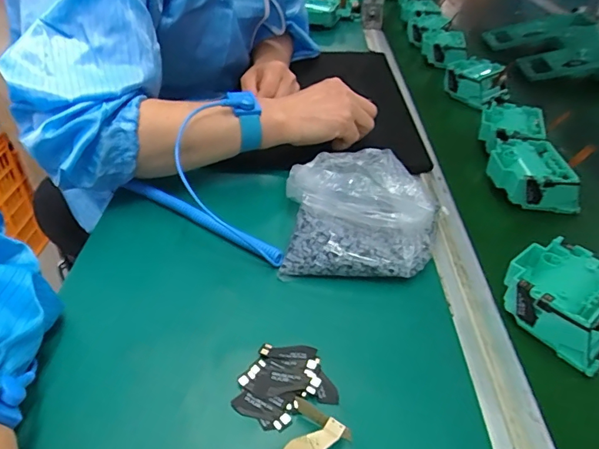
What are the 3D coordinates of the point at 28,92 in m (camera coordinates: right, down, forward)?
(-0.211, -0.103, 0.343)

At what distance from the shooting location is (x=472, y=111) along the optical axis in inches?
27.37

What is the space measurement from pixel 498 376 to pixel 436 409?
0.165ft

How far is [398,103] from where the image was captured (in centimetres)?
62.8

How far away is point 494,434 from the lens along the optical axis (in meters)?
0.283

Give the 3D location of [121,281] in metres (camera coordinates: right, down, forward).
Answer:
(-0.144, 0.046, 0.360)

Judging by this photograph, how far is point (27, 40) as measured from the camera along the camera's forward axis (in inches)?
13.79

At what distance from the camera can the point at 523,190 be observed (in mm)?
457

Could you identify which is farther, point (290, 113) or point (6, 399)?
point (290, 113)

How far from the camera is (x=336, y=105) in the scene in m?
0.463

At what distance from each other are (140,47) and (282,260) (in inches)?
8.73

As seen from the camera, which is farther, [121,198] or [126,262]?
[121,198]

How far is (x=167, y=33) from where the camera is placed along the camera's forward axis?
470 mm

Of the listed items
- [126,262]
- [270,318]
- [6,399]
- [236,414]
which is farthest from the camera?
[126,262]

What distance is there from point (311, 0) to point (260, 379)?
833 mm

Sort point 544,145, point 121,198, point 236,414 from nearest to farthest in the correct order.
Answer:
point 236,414 → point 121,198 → point 544,145

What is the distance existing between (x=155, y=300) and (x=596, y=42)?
89.5 centimetres

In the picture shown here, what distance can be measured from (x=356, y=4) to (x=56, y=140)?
786 mm

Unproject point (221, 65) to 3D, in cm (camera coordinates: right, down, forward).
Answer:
(-9.4, -19.1, 54.2)

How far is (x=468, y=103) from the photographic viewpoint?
0.684 metres

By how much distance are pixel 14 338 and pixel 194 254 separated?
159 millimetres

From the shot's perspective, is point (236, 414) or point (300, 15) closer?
point (236, 414)

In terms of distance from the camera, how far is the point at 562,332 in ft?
1.066
